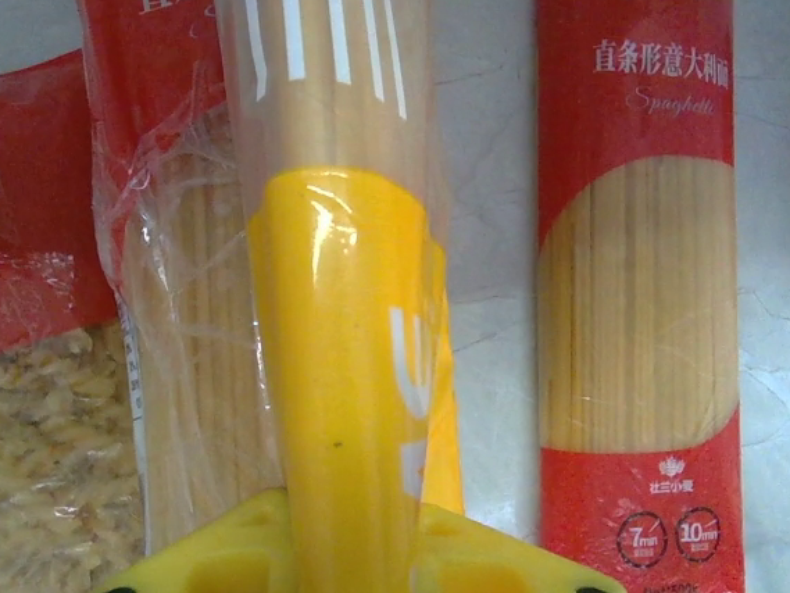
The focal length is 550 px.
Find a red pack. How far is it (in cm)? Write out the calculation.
Location: (642, 486)
Opposite edges: (541, 309), (735, 304)
Size in the image = sqrt((735 - 541)^2 + (309 - 304)^2) = 194 px
Real size ≈ 7.7 cm
Distance = focal length * real size / size in the image = 550 * 7.7 / 194 = 21.8 cm
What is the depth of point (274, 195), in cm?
6.1
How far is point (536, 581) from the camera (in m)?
0.063
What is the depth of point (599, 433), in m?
0.197
